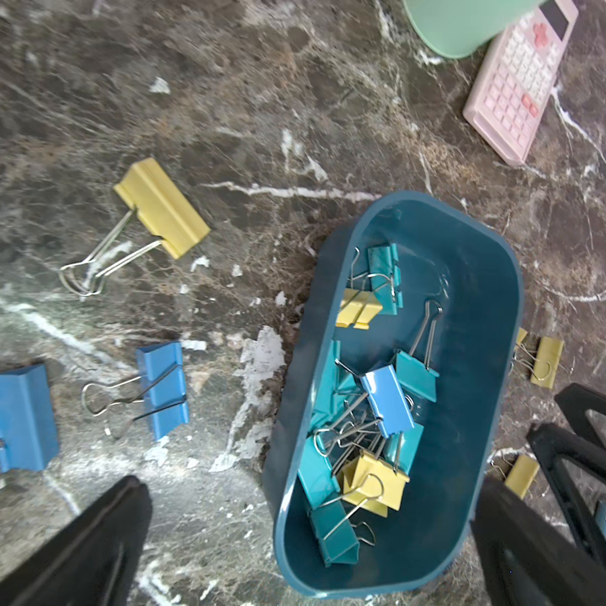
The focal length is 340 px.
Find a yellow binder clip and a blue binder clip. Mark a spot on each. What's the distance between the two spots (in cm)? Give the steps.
Yellow binder clip: at (156, 203), depth ≈ 19.3 cm
Blue binder clip: at (15, 392), depth ≈ 17.7 cm
Offset in the image plane ≈ 11.7 cm
Depth offset = 19.3 - 17.7 = 1.6 cm
Straight-line distance = √(offset in the image plane² + depth offset²) = √(11.7² + 1.6²) = 11.8 cm
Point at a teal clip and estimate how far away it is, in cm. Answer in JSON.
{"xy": [382, 255], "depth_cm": 26.8}
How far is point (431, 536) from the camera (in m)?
0.269
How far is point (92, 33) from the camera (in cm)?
19.0
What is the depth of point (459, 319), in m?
0.302
